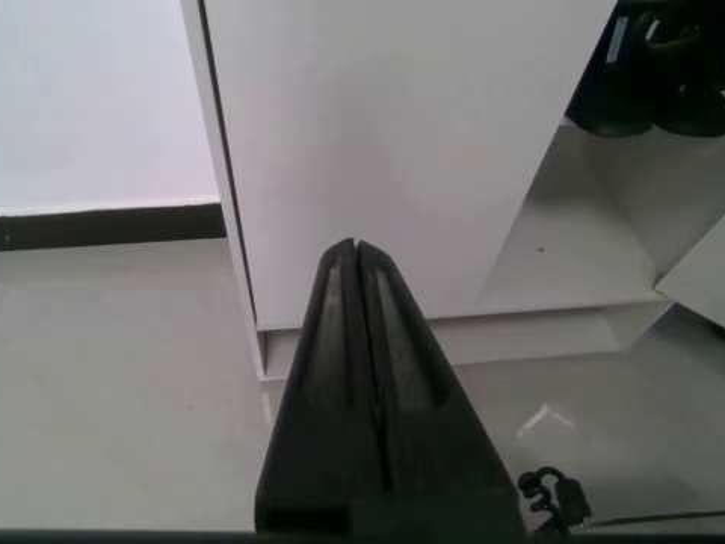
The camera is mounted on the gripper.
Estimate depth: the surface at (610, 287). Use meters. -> It's 0.42 meters away.
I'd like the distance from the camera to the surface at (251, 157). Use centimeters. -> Close to 25 centimeters.
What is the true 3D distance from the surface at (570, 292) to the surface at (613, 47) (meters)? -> The distance is about 0.19 meters.
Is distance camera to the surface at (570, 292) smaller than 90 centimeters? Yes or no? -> yes
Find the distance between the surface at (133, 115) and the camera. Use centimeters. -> Maybe 42 centimeters.
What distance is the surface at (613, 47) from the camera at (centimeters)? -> It's about 30 centimeters away.
